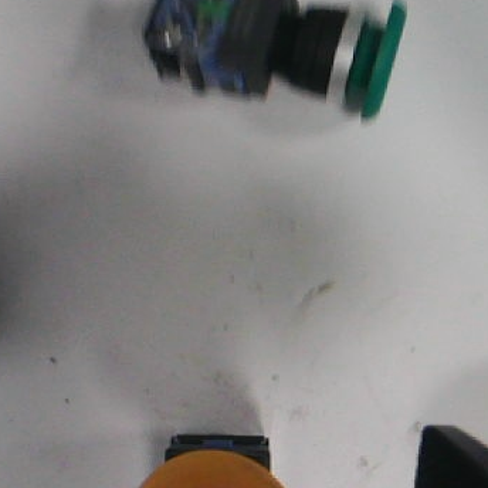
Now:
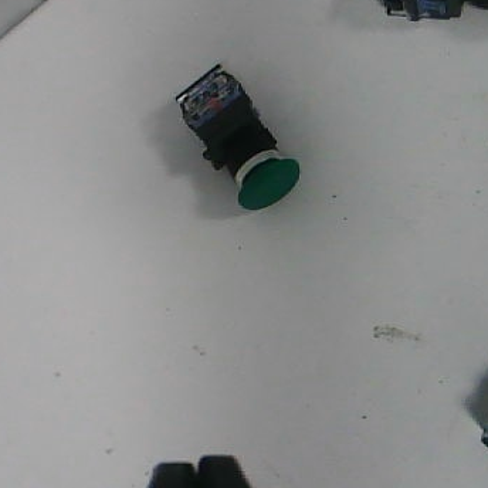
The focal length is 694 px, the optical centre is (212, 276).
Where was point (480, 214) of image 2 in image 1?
[277, 416]
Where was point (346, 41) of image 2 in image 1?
[94, 110]
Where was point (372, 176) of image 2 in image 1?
[117, 334]
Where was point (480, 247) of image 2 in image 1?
[274, 471]
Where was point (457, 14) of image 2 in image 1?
[261, 92]
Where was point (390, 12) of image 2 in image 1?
[162, 74]
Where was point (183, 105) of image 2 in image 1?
out of view
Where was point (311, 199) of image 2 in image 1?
[16, 362]
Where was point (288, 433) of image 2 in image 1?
out of view
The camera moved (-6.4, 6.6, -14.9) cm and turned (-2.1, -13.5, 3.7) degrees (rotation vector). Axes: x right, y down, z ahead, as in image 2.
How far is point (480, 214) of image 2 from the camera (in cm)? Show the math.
Same point in image 1: (277, 416)
Lens distortion: small
Without the rotation = (277, 416) rotated by (2.1, 13.5, -3.7) degrees = (457, 386)
Disparity in y = 386 - 214 = 172 px
Pixels from centre = 386 - 276 = 110 px
Depth = (focal length · move down - pixels from centre · move ahead) / disparity = (694 · 6.6 - 110 · (-14.9)) / 172 = (4580.4 - (-1639)) / 172 = 6219.4 / 172 = 36.2 cm
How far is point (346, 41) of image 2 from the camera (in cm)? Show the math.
Same point in image 1: (94, 110)
Lens distortion: small
Without the rotation = (94, 110) rotated by (2.1, 13.5, -3.7) degrees = (247, 88)
Disparity in x = 247 - 346 = -99 px
Pixels from centre = 247 - 212 = 35 px
Depth = (focal length · move right - pixels from centre · move ahead) / disparity = (694 · (-6.4) - 35 · (-14.9)) / (-99) = (-4441.6 - (-521.5)) / (-99) = -3920.1 / (-99) = 39.6 cm
